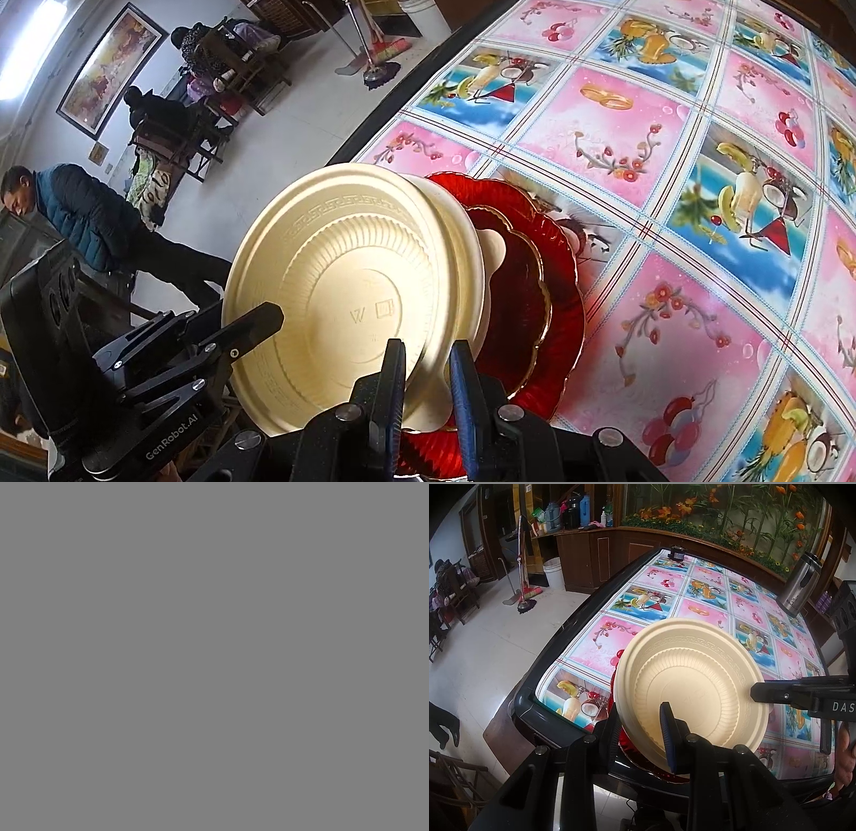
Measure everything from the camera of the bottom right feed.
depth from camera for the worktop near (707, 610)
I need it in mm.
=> about 374 millimeters
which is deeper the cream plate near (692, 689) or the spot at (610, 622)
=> the spot at (610, 622)
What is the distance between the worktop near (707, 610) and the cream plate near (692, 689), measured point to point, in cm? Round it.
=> about 29 centimeters
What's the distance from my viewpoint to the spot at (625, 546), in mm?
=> about 1205 millimeters
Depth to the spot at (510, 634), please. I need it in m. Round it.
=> about 1.22 meters
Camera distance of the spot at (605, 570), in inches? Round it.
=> about 57 inches
